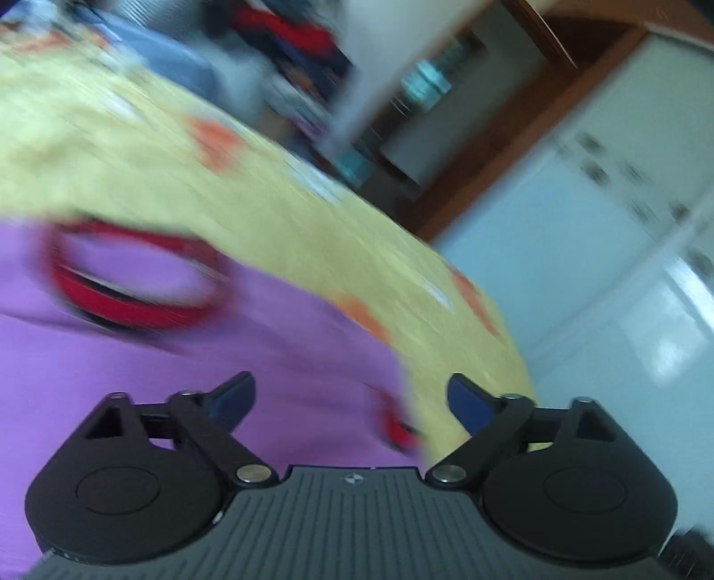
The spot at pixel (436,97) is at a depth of 325.1 centimetres.
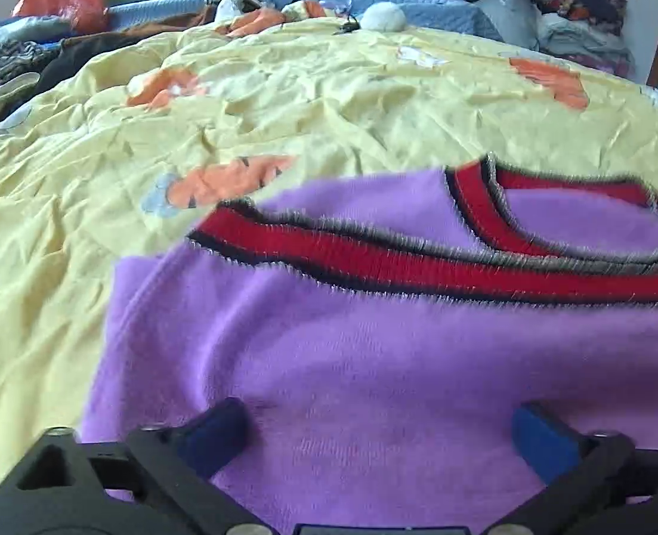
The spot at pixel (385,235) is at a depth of 20.1 centimetres.
